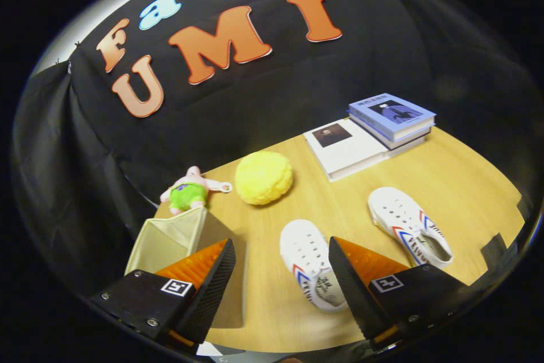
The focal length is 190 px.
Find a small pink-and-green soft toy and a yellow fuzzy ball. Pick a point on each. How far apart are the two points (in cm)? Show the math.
Small pink-and-green soft toy: at (185, 196), depth: about 52.4 cm
Yellow fuzzy ball: at (264, 172), depth: about 43.5 cm
Gap in the image plane: about 27.4 cm
Depth gap = 52.4 - 43.5 = 8.9 cm
Straight-line distance = sqrt(gap in the image plane^2 + depth gap^2) = sqrt(27.4^2 + 8.9^2) = 28.8 cm
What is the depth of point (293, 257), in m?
0.274
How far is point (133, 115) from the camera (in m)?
0.677
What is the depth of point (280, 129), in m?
0.775
